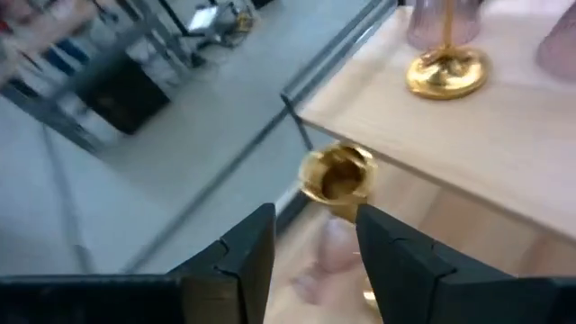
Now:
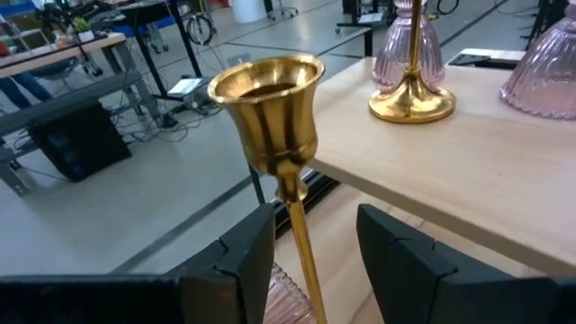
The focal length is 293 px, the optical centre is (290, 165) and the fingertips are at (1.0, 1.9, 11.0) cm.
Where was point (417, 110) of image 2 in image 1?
[449, 88]
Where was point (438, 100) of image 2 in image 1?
[472, 72]
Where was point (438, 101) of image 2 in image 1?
[472, 74]
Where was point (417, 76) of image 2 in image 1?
[451, 55]
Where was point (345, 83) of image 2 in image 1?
[381, 51]
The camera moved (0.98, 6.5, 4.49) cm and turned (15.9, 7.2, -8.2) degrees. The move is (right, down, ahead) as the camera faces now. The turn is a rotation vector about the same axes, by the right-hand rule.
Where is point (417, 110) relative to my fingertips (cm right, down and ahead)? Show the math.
Match in image 1: (449, 88)
Lens distortion: small
With the camera's turn undone = (449, 88) rotated by (-15.9, -7.2, 8.2) degrees = (404, 192)
Parallax in y = 192 - 110 = 82 px
Pixels from centre = 192 - 165 = 27 px
Depth = (focal length * move down - pixels from centre * move ahead) / parallax = (293 * 6.5 - 27 * 4.49) / 82 = (1904.5 - 121.23) / 82 = 1783.27 / 82 = 21.7 cm
Right of the camera = (x - centre x) * depth / focal length = (417 - 290) * 21.7 / 293 = 9.4 cm
Down from the camera = (y - centre y) * depth / focal length = (110 - 165) * 21.7 / 293 = -4.1 cm
Offset = (right, down, depth) - fingertips = (9.4, -4.1, 21.7) - (1.0, 1.9, 11.0) = (8.4, -6.0, 10.7) cm
Between the fingers? no
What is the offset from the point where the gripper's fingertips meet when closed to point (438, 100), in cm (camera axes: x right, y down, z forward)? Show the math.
Match in image 1: (472, 72)
Lens distortion: small
With the camera's turn undone = (472, 72) rotated by (-15.9, -7.2, 8.2) degrees = (424, 181)
Parallax in y = 181 - 100 = 81 px
Pixels from centre = 181 - 165 = 16 px
Depth = (focal length * move down - pixels from centre * move ahead) / parallax = (293 * 6.5 - 16 * 4.49) / 81 = (1904.5 - 71.84) / 81 = 1832.66 / 81 = 22.6 cm
Right of the camera = (x - centre x) * depth / focal length = (438 - 290) * 22.6 / 293 = 11.4 cm
Down from the camera = (y - centre y) * depth / focal length = (100 - 165) * 22.6 / 293 = -5.0 cm
Offset = (right, down, depth) - fingertips = (11.4, -5.0, 22.6) - (1.0, 1.9, 11.0) = (10.4, -6.9, 11.6) cm
Between the fingers? no
